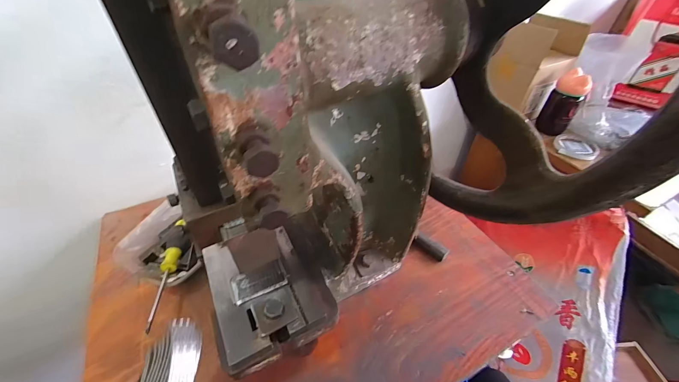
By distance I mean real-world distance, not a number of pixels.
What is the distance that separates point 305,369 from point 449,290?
231 millimetres

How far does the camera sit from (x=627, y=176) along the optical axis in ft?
0.646

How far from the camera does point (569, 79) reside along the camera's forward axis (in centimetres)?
66.7

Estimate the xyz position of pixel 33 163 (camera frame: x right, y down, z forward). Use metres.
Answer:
(-0.544, -0.049, 0.511)

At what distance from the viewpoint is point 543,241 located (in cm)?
65.2

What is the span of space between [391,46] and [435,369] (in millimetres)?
367

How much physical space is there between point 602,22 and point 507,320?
1.191 meters

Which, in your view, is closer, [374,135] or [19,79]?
[374,135]

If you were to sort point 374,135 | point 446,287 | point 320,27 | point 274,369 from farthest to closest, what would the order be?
point 446,287
point 274,369
point 374,135
point 320,27

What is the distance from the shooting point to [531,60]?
629mm

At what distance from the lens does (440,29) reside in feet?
0.783

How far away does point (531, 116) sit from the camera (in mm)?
767

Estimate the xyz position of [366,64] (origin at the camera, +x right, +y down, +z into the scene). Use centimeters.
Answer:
(2.1, -9.7, 22.1)

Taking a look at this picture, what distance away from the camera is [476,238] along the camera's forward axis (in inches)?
19.58

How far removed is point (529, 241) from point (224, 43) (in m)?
0.768

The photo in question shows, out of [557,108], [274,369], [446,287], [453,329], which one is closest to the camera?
[274,369]

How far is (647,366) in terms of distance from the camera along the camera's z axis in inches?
33.01

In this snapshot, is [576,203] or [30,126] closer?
[576,203]

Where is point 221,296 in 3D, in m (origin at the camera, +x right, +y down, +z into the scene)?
(-0.129, 0.117, 0.316)

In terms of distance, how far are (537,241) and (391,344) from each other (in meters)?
0.487

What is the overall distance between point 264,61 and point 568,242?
2.465 feet

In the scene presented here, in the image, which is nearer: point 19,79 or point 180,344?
point 180,344

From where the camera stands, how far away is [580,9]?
902 mm
